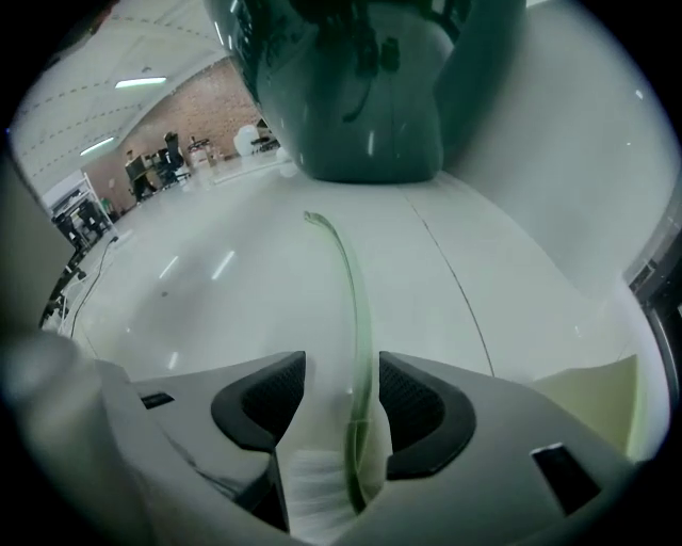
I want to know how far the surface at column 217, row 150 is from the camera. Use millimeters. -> Maybe 3351 mm.
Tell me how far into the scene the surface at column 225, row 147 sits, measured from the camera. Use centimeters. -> That's 342 cm.
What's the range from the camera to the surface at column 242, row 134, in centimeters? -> That's 273 cm.
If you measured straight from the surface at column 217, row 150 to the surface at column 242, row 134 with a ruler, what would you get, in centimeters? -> Roughly 147 cm.
